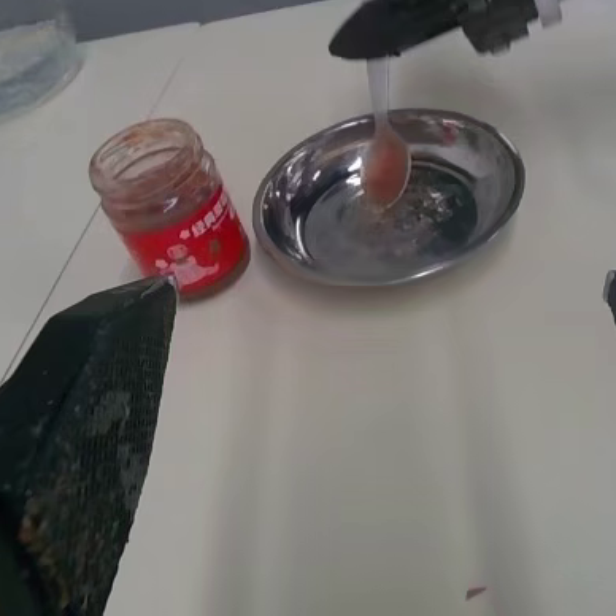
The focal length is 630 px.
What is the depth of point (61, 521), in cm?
6.1
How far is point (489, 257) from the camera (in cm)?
29.9
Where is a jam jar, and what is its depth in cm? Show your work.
Pixel: (156, 178)
Opposite edges: (129, 127), (211, 291)
Apparent span = sqrt((211 - 129)**2 + (291 - 127)**2) = 183 px
Physical span ~ 8.9 cm
Distance = focal length * physical span / apparent span = 630 * 8.9 / 183 = 30.6 cm
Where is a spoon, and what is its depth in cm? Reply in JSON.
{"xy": [385, 159], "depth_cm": 34.0}
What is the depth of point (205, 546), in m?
0.23
